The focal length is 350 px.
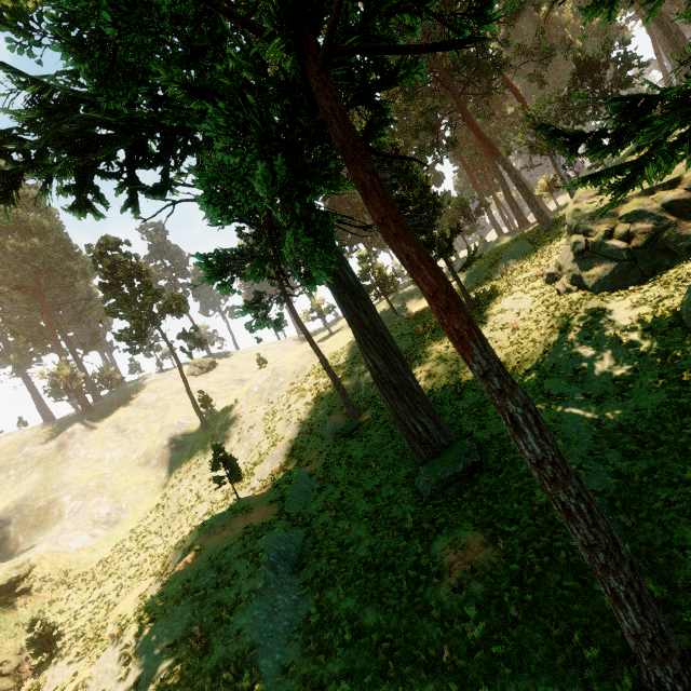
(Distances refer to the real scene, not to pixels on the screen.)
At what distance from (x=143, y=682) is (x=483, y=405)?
16.9 meters

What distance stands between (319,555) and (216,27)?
705 inches

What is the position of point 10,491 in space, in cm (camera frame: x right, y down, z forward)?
(-4024, 1756, 4147)

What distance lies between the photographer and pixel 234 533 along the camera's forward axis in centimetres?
1656

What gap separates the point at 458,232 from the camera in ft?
85.1

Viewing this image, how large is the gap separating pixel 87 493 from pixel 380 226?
1782 inches

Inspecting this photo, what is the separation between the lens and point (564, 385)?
576 inches

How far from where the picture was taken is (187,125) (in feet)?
42.9

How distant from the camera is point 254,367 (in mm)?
64688

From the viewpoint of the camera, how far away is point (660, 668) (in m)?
6.12

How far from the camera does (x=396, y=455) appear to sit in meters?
18.0

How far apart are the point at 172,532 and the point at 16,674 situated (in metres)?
10.7

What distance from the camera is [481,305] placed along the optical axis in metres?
25.8

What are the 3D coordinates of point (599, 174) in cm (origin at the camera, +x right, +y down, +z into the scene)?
(320, -216, 435)

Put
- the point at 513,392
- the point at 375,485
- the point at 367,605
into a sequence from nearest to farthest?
the point at 513,392, the point at 367,605, the point at 375,485

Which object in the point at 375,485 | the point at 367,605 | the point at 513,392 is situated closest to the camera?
the point at 513,392

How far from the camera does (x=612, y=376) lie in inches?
546

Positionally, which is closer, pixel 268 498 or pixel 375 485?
pixel 375 485

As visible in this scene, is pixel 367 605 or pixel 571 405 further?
pixel 571 405

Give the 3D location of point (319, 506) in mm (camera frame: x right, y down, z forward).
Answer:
(-1294, 7898, 16906)

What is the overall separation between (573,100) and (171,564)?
50179mm

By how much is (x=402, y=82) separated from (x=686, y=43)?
120 feet

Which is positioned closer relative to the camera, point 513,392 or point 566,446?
point 513,392
